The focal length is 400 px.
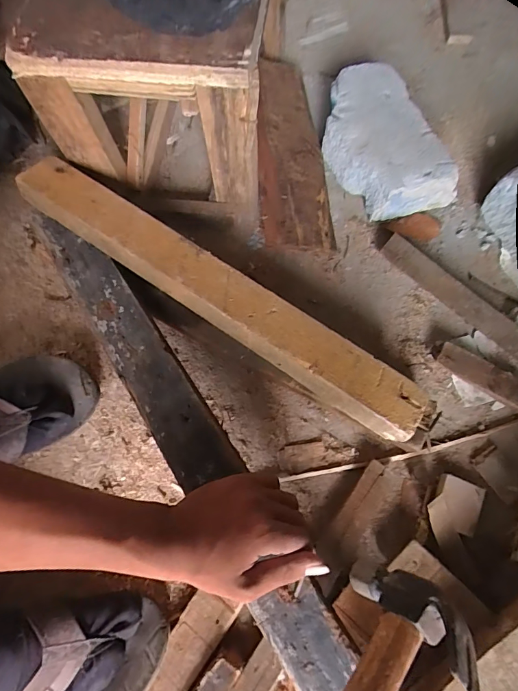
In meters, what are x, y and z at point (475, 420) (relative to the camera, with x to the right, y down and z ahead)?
(0.253, 0.087, 0.463)

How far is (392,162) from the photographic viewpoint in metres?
0.50

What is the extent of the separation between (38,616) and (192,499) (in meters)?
0.19

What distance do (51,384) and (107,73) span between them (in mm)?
319

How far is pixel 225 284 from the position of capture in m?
0.41

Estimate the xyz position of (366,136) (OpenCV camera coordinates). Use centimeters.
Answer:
(13.8, -26.8, 50.9)

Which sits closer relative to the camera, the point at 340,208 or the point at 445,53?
the point at 340,208

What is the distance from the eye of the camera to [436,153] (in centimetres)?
50.5

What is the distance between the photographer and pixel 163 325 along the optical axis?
19.68 inches

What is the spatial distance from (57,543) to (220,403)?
0.791 ft

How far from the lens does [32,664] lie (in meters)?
0.35

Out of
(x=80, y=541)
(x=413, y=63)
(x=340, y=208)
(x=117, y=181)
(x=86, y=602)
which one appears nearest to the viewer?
(x=80, y=541)

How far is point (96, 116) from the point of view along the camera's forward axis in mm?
431

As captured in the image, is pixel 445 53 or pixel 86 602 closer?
pixel 86 602

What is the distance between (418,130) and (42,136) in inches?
20.67

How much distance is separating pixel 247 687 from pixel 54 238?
51.3cm

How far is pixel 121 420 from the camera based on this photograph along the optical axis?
1.560 ft

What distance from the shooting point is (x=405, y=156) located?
500 mm

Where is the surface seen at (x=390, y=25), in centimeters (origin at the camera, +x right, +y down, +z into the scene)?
(22.4, -54.4, 67.4)

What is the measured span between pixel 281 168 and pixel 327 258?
0.14 m

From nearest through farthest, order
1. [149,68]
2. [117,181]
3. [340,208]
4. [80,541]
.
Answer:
[80,541], [149,68], [117,181], [340,208]

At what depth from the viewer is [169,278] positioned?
409 millimetres

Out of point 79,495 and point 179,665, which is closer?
point 79,495
